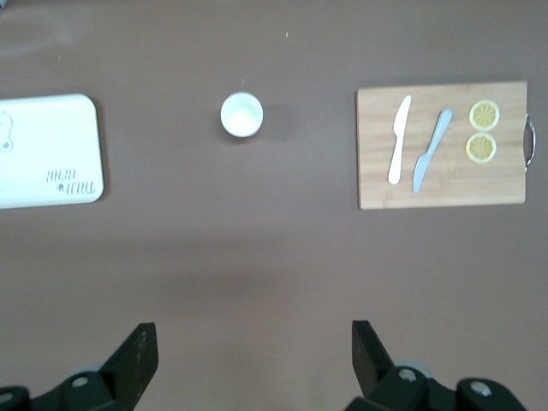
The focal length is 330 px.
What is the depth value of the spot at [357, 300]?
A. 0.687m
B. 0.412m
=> A.
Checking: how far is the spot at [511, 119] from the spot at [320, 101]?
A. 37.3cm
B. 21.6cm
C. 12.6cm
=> A.
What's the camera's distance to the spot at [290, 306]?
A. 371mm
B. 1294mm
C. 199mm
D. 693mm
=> D.
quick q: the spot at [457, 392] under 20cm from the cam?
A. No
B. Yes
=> B.
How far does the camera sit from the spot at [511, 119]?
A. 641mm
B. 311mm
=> A.
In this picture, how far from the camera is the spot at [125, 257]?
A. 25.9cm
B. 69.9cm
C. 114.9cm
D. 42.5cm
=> B.
